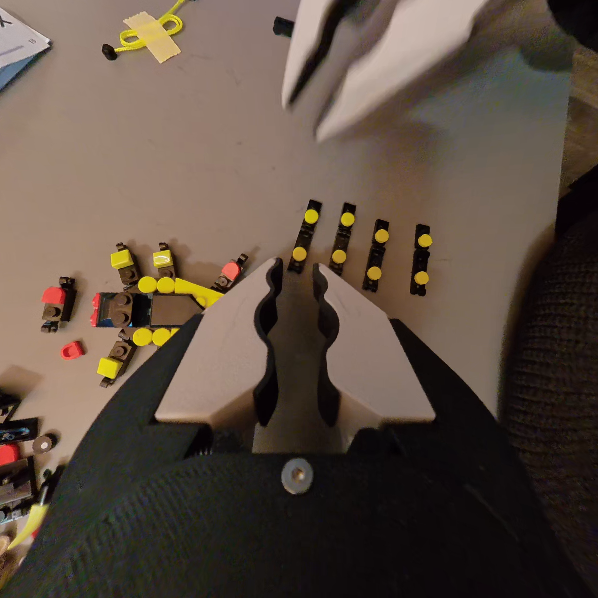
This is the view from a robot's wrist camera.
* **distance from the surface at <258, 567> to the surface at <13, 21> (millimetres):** 268
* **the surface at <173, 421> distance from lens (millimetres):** 65
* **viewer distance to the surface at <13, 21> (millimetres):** 148
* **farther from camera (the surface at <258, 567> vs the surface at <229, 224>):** surface at <229, 224>
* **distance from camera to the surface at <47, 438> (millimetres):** 127
